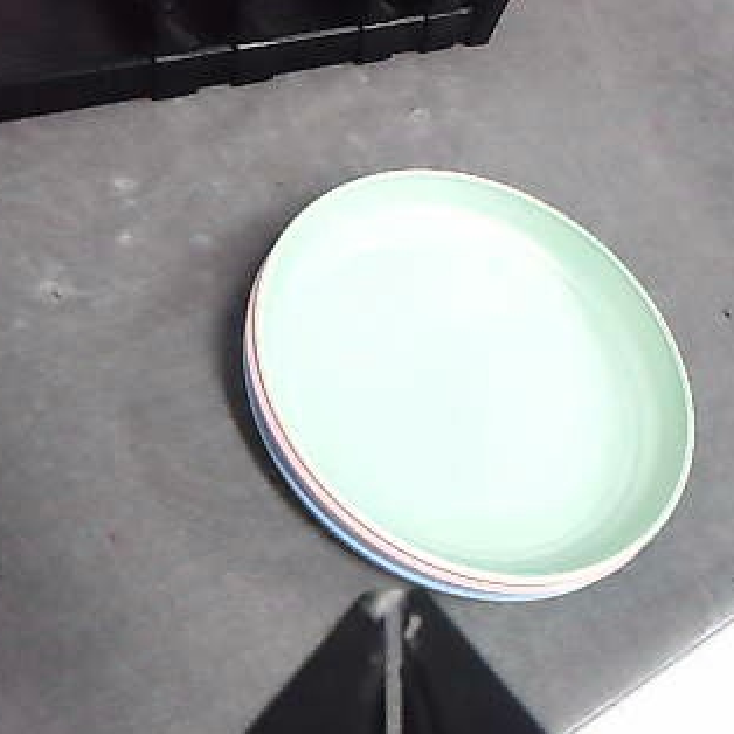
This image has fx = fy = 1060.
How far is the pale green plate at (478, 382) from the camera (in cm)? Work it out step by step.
Actual span ≈ 20.3 cm
Edge pixels: (279, 243), (666, 513)
Span in the image = √((666 - 279)² + (513 - 243)²) = 472 px
Depth = focal length · actual span / span in the image = 1060 · 20.3 / 472 = 45.6 cm
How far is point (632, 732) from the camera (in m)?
0.437
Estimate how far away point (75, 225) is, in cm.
46.7
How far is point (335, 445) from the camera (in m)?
0.443
